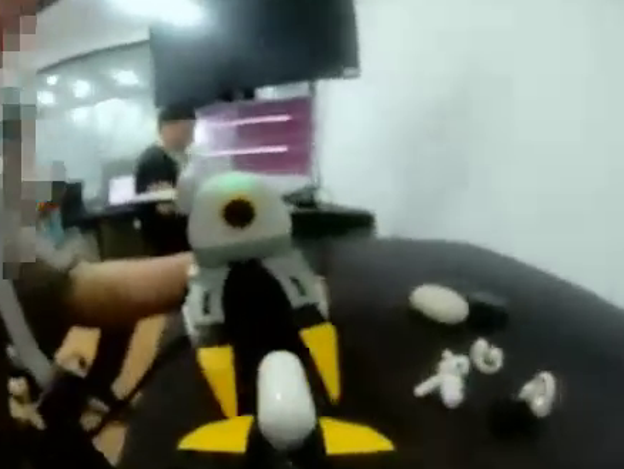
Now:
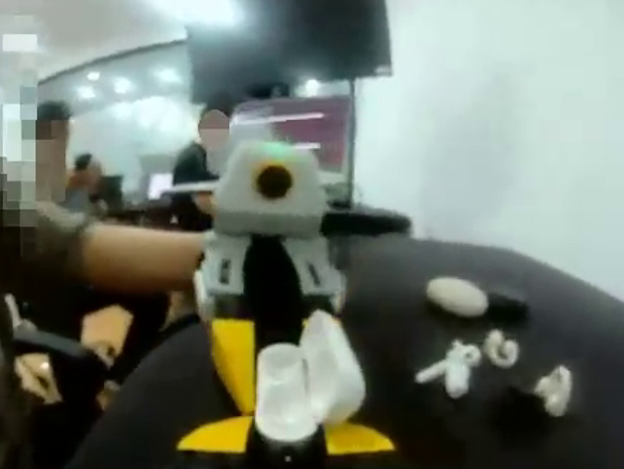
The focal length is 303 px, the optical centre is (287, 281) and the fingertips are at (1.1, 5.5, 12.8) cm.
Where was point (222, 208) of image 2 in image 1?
[196, 244]
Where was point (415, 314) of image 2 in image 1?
[398, 321]
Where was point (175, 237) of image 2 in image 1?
[157, 265]
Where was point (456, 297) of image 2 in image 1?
[439, 305]
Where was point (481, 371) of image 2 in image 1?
[470, 379]
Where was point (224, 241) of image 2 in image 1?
[204, 274]
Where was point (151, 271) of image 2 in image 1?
[139, 301]
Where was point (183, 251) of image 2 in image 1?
[166, 280]
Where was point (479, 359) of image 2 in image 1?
[468, 369]
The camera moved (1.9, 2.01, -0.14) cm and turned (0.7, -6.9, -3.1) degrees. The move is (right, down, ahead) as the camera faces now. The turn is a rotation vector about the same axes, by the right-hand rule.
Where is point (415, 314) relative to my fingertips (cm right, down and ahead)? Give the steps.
Same point in image 1: (398, 321)
Lens distortion: small
Corrected for the turn = (398, 321) rotated by (-0.7, 6.9, 3.1) degrees = (439, 334)
Disparity in x = 439 − 415 = 24 px
Pixels from centre = 439 − 287 = 152 px
Depth = (focal length × move right − pixels from centre × move ahead) ÷ disparity = (303 × 1.9 − 152 × (-0.14)) ÷ 24 = (575.7 − (-21.28)) ÷ 24 = 596.98 ÷ 24 = 24.9 cm
Right of the camera ≈ 11.3 cm
Down from the camera ≈ 2.9 cm
Offset = (right, down, depth) − fingertips = (11.3, 2.9, 24.9) − (1.1, 5.5, 12.8) = (10.2, -2.6, 12.1) cm
If I closed now, would that point be between the fingertips? no
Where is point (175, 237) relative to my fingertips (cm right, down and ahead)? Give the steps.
Same point in image 1: (157, 265)
Lens distortion: too large to triangulate
Estimated depth ≈ 30.8 cm
Right of the camera ≈ -12.0 cm
Down from the camera ≈ -4.7 cm
Offset = (right, down, depth) − fingertips = (-12.0, -4.7, 30.8) − (1.1, 5.5, 12.8) = (-13.1, -10.2, 18.0) cm
If I closed now, would that point be between the fingertips? no
